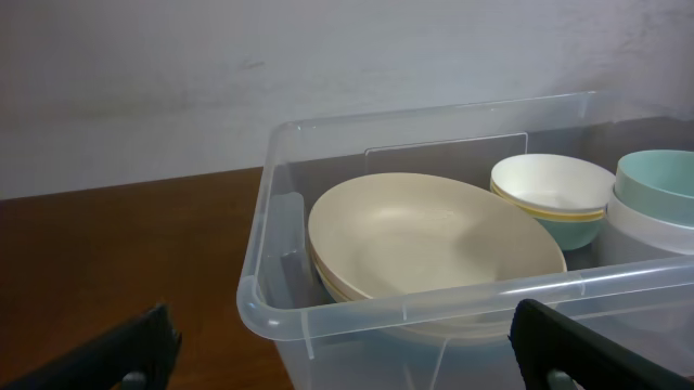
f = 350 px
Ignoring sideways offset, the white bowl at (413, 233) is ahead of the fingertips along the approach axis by two hundred thirty-eight millimetres.
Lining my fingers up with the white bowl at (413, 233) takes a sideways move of sixty-seven millimetres to the right.
